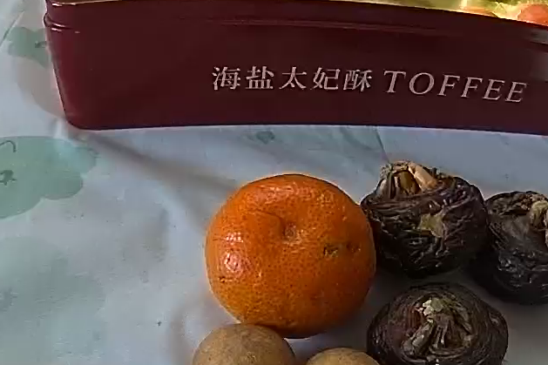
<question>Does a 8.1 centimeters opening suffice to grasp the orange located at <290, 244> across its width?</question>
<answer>yes</answer>
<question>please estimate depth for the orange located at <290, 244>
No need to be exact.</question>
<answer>about 12 centimeters</answer>
